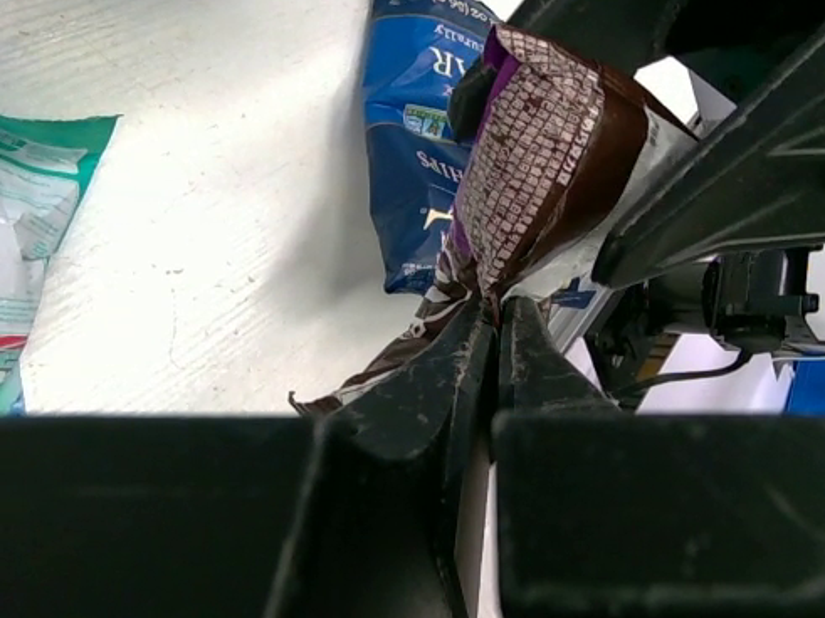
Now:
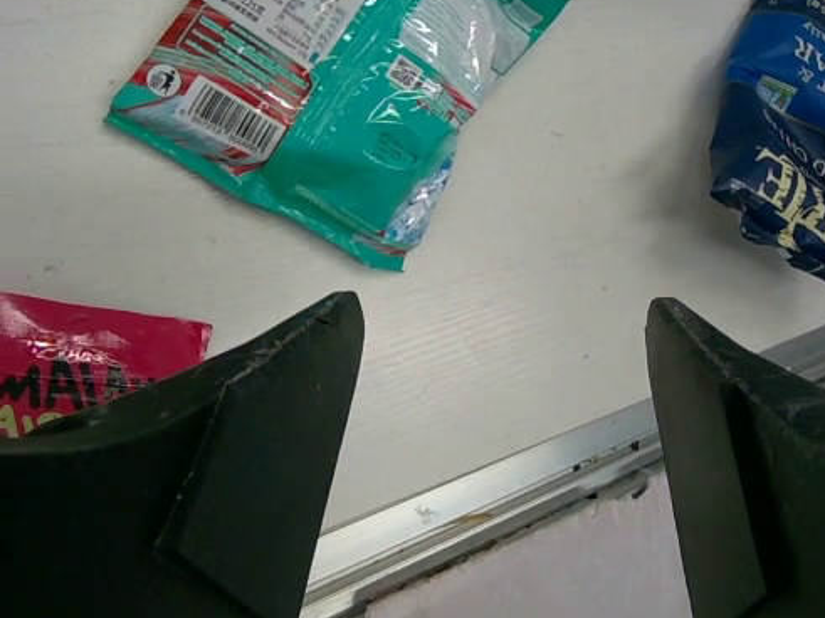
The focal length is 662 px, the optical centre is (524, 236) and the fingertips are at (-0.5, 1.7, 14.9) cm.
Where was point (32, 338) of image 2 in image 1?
out of view
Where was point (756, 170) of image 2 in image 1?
[428, 241]
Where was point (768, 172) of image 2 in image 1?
[441, 237]
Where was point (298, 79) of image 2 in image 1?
out of view
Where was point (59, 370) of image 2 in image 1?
out of view
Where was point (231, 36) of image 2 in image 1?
out of view
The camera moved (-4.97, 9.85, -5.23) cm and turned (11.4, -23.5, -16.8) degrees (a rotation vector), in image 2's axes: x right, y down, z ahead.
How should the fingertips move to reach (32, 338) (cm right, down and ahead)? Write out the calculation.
Same point in image 1: out of view, so can't triangulate
Estimated depth ≈ 22.0 cm
Right of the camera ≈ -16.6 cm
Down from the camera ≈ 3.5 cm
Offset = (right, down, depth) - fingertips = (-16.6, 3.5, 22.0) - (-0.5, 1.7, 14.9) = (-16.1, 1.8, 7.1) cm
Would the fingertips close on that exact spot? no
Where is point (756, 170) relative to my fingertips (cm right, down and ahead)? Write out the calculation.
Same point in image 1: (428, 241)
Lens distortion: small
With the camera's turn undone = (428, 241) rotated by (-11.4, 23.5, 16.8) degrees = (685, 388)
Disparity in y = 388 - 170 = 218 px
Pixels from centre = 388 - 236 = 152 px
Depth = (focal length * move down - pixels from centre * move ahead) / disparity = (662 * 9.85 - 152 * (-5.23)) / 218 = (6520.7 - (-794.96)) / 218 = 7315.66 / 218 = 33.6 cm
Right of the camera = (x - centre x) * depth / focal length = (756 - 524) * 33.6 / 662 = 11.8 cm
Down from the camera = (y - centre y) * depth / focal length = (170 - 236) * 33.6 / 662 = -3.3 cm
Offset = (right, down, depth) - fingertips = (11.8, -3.3, 33.6) - (-0.5, 1.7, 14.9) = (12.3, -5.0, 18.7) cm
Would the fingertips close on that exact spot? no
